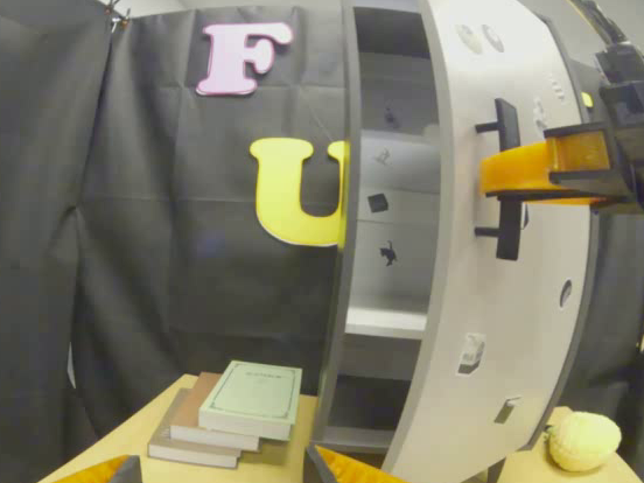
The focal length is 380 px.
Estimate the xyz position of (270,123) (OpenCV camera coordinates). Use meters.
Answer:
(-0.132, -0.386, 1.014)

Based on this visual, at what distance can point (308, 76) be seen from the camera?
1030 millimetres

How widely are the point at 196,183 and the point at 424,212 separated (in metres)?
0.607

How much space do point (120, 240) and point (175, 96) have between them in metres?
0.535

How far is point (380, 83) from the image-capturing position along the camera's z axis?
2.655ft

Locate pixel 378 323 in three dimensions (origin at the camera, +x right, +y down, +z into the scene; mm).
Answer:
(88, 136, 542)

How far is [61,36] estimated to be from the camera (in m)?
0.792

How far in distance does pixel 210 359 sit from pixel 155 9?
7.226ft

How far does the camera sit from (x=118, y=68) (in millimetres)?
978

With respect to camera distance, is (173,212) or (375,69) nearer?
(375,69)

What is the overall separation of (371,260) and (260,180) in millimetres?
398

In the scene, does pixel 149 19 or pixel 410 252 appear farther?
pixel 149 19

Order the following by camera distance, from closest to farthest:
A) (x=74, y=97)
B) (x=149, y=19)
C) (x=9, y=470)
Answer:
1. (x=9, y=470)
2. (x=74, y=97)
3. (x=149, y=19)

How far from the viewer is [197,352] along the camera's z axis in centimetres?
97.8

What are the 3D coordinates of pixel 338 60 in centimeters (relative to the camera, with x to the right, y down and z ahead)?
(8.8, -63.3, 103.6)

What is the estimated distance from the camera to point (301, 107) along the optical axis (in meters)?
1.021

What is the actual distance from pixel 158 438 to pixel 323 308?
55.1cm

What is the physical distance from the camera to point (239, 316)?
3.194 feet

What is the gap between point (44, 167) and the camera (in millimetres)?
789

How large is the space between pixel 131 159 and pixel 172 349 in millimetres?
651

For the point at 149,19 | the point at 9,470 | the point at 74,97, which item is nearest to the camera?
the point at 9,470

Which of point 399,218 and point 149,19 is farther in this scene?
point 149,19

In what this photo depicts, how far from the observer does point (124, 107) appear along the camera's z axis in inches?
37.82
